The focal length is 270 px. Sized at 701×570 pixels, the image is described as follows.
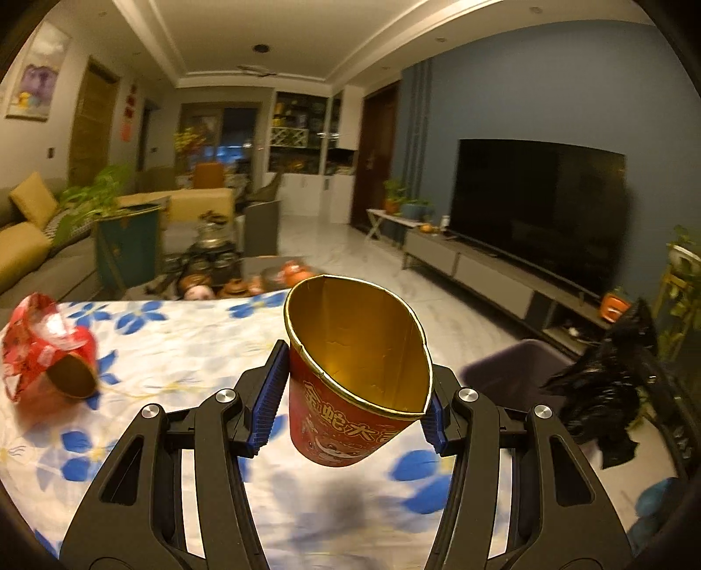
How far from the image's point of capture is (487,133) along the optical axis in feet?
5.748

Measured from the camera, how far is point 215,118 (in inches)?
144.78

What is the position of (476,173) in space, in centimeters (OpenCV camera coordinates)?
(99.8, -82.6, 179.5)

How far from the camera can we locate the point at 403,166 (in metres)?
2.974

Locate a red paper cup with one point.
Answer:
(355, 386)

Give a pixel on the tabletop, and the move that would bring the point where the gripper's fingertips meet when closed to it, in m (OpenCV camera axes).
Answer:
(184, 350), offset (-0.210, 0.056, 0.157)

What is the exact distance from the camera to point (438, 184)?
8.027ft

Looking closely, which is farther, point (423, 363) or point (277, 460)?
point (277, 460)

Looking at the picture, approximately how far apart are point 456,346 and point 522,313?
44.4 cm

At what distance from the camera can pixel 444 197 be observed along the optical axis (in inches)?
93.57

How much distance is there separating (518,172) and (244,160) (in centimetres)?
427.2

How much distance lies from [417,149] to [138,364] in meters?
3.082

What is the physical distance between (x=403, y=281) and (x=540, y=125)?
1.671 meters

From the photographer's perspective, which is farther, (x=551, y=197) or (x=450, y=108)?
(x=450, y=108)

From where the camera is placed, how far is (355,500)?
0.143 m

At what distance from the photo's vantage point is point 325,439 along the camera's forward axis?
94 millimetres

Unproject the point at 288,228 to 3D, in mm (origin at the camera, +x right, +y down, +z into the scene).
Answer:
(-846, -729, 3696)

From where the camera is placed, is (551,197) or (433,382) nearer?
(433,382)

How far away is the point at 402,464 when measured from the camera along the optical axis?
0.171 m

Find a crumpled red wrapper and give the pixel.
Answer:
(41,337)
